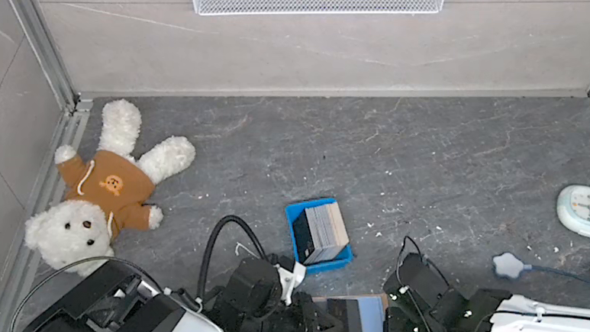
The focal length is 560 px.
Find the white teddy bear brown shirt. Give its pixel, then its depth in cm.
(108, 189), 97.4 cm
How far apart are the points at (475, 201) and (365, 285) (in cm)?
27.8
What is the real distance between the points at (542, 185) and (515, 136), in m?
0.129
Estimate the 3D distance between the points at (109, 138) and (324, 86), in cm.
47.8
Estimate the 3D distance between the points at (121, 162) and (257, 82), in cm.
36.6
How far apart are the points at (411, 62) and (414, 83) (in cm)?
6.5
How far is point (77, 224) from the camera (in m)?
0.917
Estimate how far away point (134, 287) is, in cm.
55.3
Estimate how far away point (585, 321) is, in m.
0.536
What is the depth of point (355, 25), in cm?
112.8
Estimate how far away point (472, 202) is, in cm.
106.0
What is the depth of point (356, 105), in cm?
122.3
